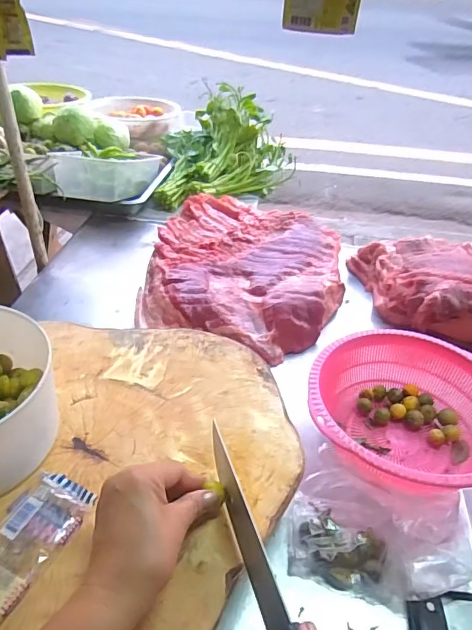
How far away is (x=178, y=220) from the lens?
34.72 inches

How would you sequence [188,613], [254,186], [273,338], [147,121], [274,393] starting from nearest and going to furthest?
[188,613]
[274,393]
[273,338]
[254,186]
[147,121]

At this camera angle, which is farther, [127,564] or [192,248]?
[192,248]

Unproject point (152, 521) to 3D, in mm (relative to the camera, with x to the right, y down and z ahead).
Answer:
(-60, 148, 334)

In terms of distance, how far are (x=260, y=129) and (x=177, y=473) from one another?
0.96 meters

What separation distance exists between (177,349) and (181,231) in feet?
1.15

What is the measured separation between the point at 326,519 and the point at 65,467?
27.3 cm

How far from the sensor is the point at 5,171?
2.522 feet

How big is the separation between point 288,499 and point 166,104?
49.41 inches

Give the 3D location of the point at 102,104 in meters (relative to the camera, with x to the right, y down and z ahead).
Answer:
(-0.393, -0.620, 1.372)

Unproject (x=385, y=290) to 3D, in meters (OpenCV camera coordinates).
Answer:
(0.256, -0.043, 0.799)

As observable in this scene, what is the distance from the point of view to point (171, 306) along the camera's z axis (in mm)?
709

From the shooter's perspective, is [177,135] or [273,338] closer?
[273,338]

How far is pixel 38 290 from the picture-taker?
2.590ft

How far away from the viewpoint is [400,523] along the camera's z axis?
45.7cm

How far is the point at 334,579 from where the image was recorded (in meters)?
0.46

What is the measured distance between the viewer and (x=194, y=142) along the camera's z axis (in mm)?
1174

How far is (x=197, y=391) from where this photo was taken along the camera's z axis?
1.721 feet

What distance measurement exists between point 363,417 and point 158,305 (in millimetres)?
342

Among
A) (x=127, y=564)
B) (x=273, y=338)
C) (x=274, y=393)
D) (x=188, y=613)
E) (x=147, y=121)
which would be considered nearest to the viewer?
(x=127, y=564)

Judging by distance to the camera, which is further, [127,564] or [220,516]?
[220,516]

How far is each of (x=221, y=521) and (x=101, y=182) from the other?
719 millimetres

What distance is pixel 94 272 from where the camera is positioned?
853 millimetres
